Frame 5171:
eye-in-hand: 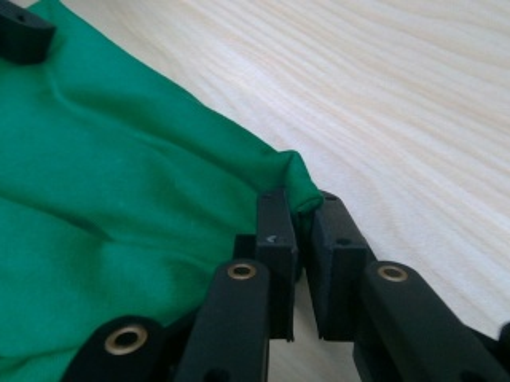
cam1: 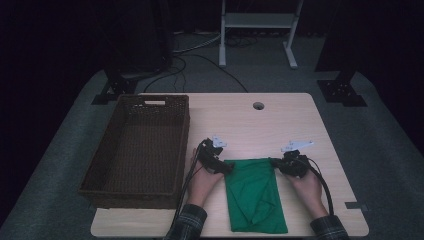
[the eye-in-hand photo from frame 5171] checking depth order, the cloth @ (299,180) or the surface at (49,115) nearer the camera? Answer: the cloth @ (299,180)
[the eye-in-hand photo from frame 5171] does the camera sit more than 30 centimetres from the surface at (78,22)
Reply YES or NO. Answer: NO
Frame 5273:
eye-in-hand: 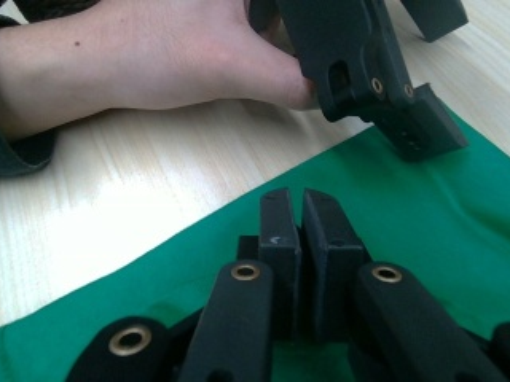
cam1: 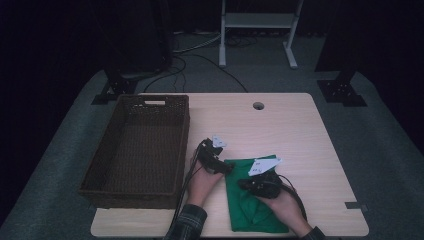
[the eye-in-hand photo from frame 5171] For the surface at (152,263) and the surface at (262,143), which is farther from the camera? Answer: the surface at (262,143)
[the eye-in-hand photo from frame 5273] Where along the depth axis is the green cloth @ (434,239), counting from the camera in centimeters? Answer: 13.9 centimetres
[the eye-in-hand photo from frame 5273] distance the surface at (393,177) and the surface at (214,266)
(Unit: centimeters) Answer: 9.0 centimetres
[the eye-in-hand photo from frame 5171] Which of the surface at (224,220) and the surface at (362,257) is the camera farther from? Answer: the surface at (224,220)
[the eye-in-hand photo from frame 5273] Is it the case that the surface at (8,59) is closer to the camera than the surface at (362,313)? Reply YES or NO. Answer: NO
